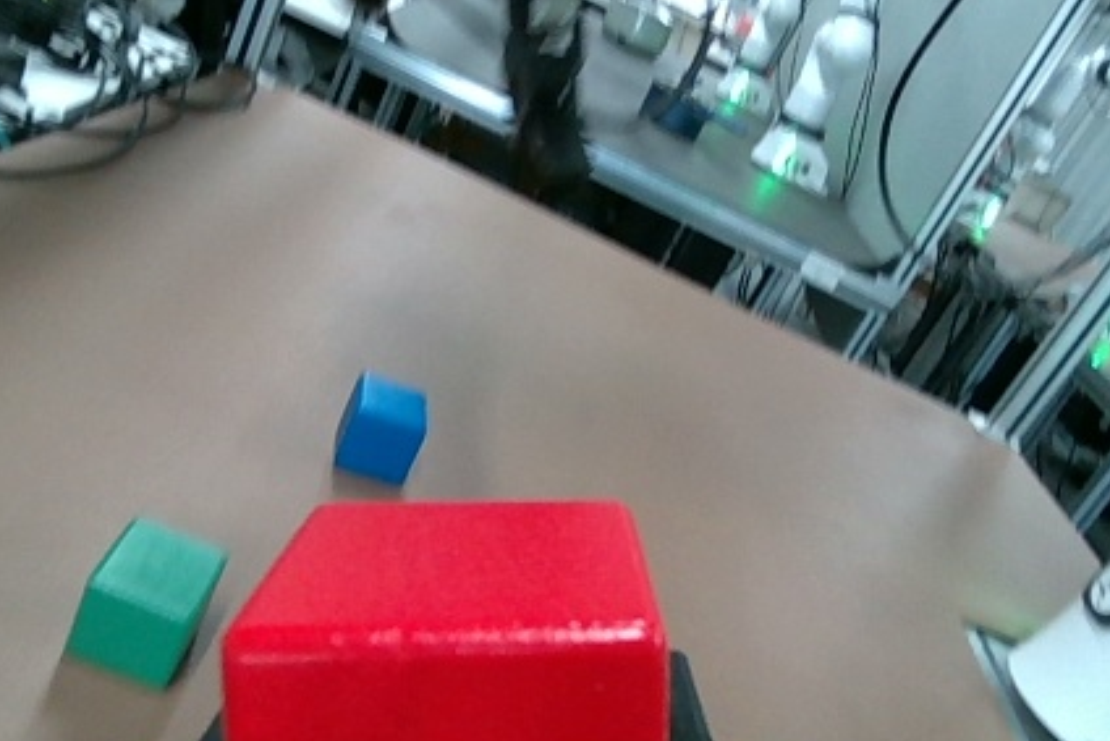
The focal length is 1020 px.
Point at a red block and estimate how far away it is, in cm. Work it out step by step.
Position in the image: (446, 674)
Opposite edges: (226, 720), (666, 720)
Size in pixels = 666 - 226 = 440 px
Actual size ~ 5.1 cm
Depth = focal length * actual size / size in pixels = 1020 * 5.1 / 440 = 11.8 cm
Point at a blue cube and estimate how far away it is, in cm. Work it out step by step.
Position in the image: (386, 420)
Opposite edges: (367, 475), (397, 385)
Size in pixels = sqrt((397 - 367)**2 + (475 - 385)**2) = 95 px
Actual size ~ 6.4 cm
Depth = focal length * actual size / size in pixels = 1020 * 6.4 / 95 = 68.7 cm
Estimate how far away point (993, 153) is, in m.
2.114
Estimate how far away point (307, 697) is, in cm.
11.5
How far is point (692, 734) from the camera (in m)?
0.131
